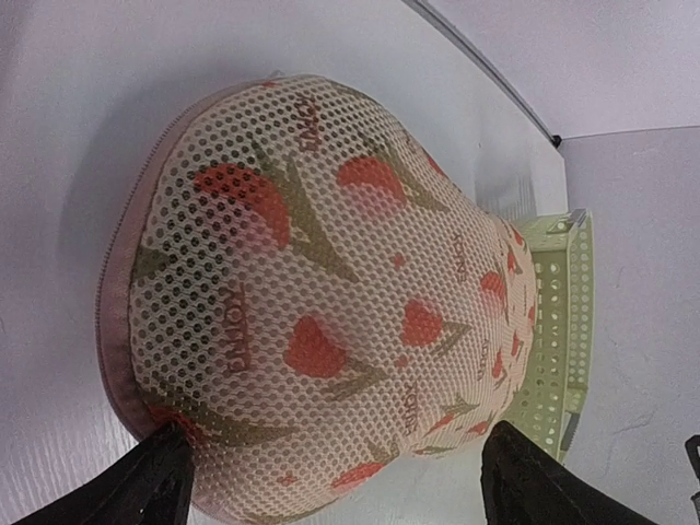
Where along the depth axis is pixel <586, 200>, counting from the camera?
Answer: 676 mm
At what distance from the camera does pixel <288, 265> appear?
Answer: 105 mm
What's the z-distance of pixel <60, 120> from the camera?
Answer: 102 mm
